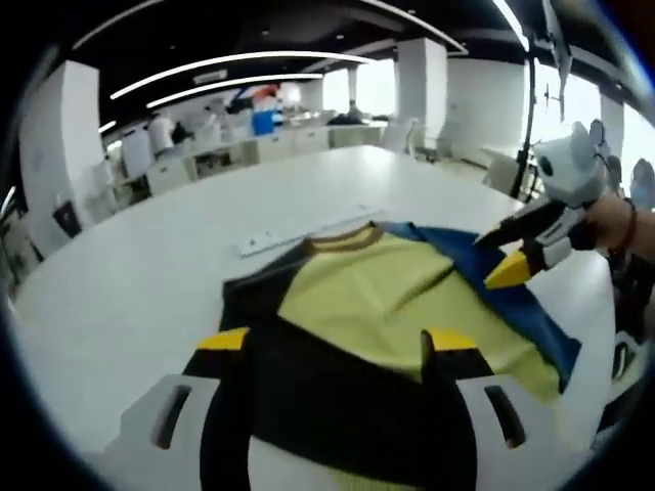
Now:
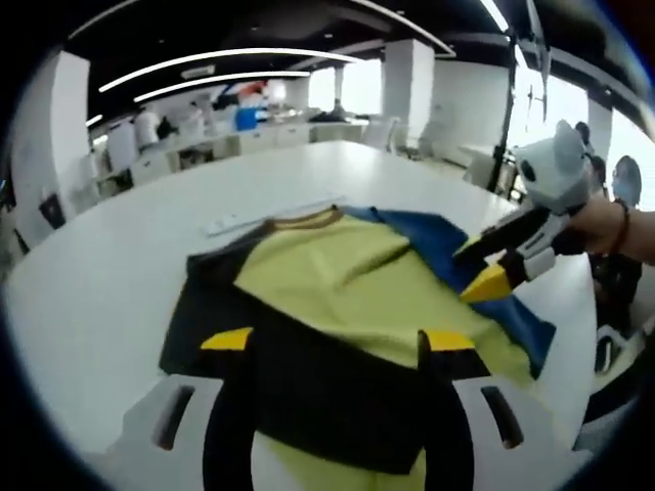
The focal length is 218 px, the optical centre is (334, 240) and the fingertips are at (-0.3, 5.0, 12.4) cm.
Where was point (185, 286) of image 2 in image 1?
[222, 315]
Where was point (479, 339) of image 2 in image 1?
[517, 361]
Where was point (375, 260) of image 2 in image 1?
[422, 284]
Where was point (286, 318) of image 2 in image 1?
[339, 352]
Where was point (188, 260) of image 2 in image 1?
[224, 286]
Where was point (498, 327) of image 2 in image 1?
[535, 348]
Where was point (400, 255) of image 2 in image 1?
[444, 276]
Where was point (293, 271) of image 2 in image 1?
[339, 298]
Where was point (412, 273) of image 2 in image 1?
[458, 296]
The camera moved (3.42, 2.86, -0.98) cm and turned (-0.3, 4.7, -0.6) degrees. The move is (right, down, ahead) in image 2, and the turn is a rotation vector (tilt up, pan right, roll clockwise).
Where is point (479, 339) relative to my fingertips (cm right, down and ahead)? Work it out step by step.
Same point in image 1: (517, 361)
Lens distortion: too large to triangulate
Estimated depth: about 16.0 cm
Right of the camera: about 14.0 cm
Down from the camera: about 9.6 cm
From the fingertips = (right, down, depth) - fingertips = (14.0, 9.6, 16.0) - (-0.3, 5.0, 12.4) = (14.3, 4.6, 3.6) cm
Between the fingers? no
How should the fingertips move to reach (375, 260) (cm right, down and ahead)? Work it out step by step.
Same point in image 1: (422, 284)
Lens distortion: too large to triangulate
Estimated depth: about 26.4 cm
Right of the camera = (x - centre x) * depth / focal length = (375 - 334) * 26.4 / 218 = 5.0 cm
Down from the camera = (y - centre y) * depth / focal length = (260 - 240) * 26.4 / 218 = 2.4 cm
From the fingertips = (right, down, depth) - fingertips = (5.0, 2.4, 26.4) - (-0.3, 5.0, 12.4) = (5.3, -2.6, 14.0) cm
Between the fingers? no
